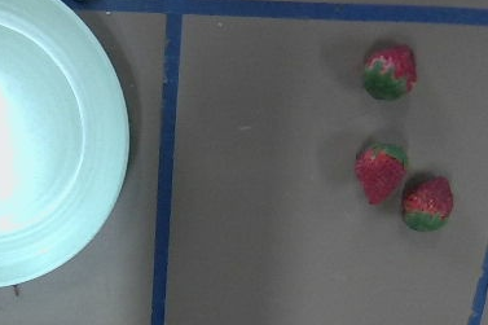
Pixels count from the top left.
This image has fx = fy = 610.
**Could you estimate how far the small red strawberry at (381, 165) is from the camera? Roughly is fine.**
From the viewpoint of this photo, the small red strawberry at (381, 165) is 15 inches away.

